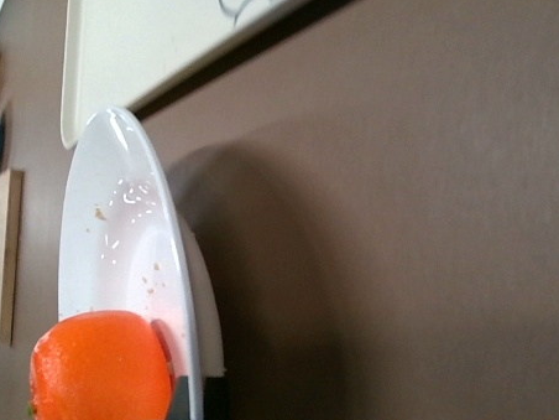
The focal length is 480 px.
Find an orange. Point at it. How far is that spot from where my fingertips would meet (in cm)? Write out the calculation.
Where the fingertips would meet: pixel (206, 407), depth ≈ 16.4 cm
Orange: pixel (92, 379), depth ≈ 20.3 cm
Ahead = object depth - fingertip depth = 20.3 - 16.4 = 3.9 cm
Right of the fingertips ≈ -5.1 cm
Down from the fingertips ≈ 0.3 cm
Total distance = √(ahead² + right² + down²) = √(3.9² + (-5.1)² + 0.3²) = 6.4 cm
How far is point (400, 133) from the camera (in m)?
0.143
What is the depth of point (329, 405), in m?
0.158
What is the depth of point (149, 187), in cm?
24.2
